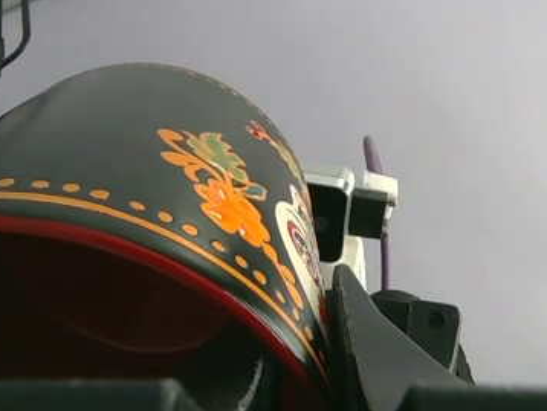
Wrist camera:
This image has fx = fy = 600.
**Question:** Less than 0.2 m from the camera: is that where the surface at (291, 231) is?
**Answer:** yes

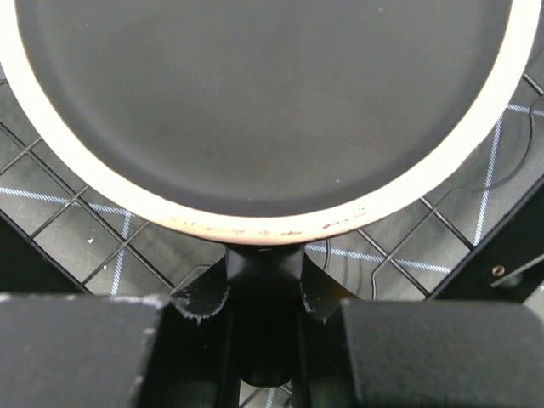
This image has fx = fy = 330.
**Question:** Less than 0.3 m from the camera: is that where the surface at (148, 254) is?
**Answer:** yes

